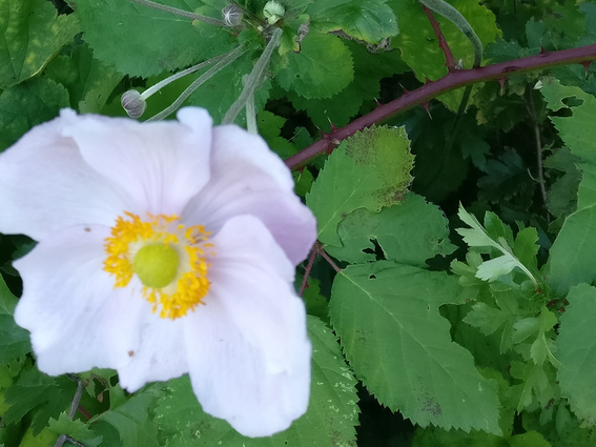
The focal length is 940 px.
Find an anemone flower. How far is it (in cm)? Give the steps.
Location: (161, 260)
Edge pixels: (18, 140), (309, 383)
Size in the image = √((309 - 18)² + (383 - 140)²) = 379 px
Real size ≈ 6.9 cm
Distance = focal length · real size / size in the image = 940 · 6.9 / 379 = 17.1 cm
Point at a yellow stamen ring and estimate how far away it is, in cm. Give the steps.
Location: (161, 261)
Edge pixels: (115, 225), (205, 295)
Size in the image = √((205 - 115)² + (295 - 225)²) = 114 px
Real size ≈ 2.1 cm
Distance = focal length · real size / size in the image = 940 · 2.1 / 114 = 17.3 cm
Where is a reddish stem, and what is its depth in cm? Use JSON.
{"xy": [460, 82], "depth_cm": 21.6}
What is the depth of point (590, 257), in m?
0.21
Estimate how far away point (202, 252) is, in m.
0.18
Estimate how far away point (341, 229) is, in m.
0.22
